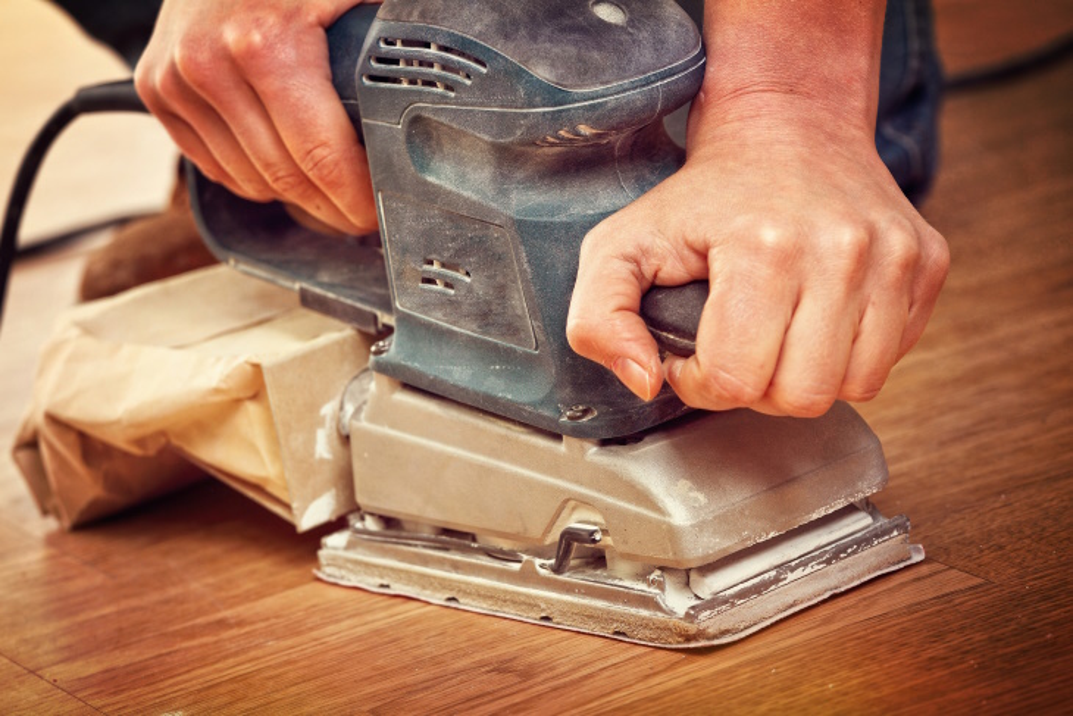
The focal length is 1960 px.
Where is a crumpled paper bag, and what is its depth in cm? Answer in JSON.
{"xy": [193, 399], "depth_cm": 64.7}
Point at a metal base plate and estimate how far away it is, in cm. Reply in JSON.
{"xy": [609, 591], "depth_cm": 55.9}
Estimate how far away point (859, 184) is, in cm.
53.4
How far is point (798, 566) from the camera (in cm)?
55.2
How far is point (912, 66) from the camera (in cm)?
93.9
